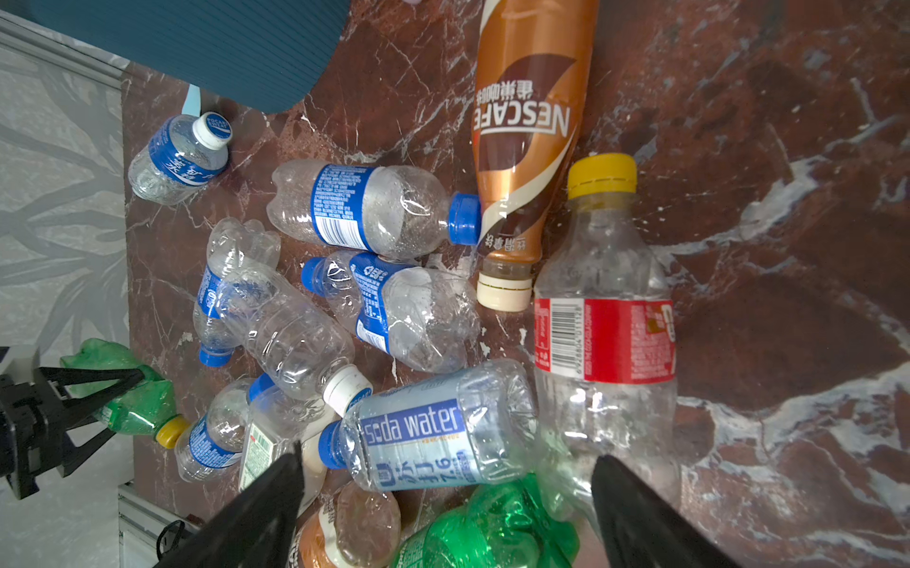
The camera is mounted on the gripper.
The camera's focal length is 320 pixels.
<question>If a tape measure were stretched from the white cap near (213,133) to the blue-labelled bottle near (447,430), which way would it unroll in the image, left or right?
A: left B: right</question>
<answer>B</answer>
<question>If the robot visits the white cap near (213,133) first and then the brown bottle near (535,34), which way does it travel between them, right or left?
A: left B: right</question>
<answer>B</answer>
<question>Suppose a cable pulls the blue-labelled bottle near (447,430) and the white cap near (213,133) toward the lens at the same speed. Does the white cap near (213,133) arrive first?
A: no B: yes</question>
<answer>A</answer>
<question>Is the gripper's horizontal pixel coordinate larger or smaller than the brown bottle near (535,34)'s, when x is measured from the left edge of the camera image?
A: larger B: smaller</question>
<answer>B</answer>
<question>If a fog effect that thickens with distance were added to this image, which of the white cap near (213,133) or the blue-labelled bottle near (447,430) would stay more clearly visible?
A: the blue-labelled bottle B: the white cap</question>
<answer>A</answer>
